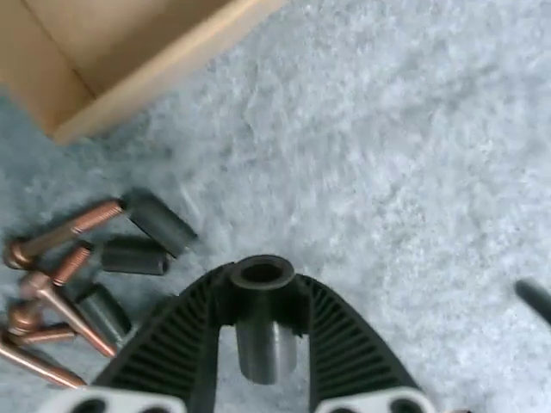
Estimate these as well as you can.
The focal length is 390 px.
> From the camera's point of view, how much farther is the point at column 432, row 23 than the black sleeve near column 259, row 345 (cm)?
around 6.2 centimetres
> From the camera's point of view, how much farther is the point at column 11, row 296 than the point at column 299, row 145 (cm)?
around 4.2 centimetres
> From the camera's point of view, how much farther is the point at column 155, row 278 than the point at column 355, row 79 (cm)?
around 4.5 centimetres
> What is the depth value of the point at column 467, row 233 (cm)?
around 21.4 centimetres
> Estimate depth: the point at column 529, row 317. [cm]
around 23.2 centimetres
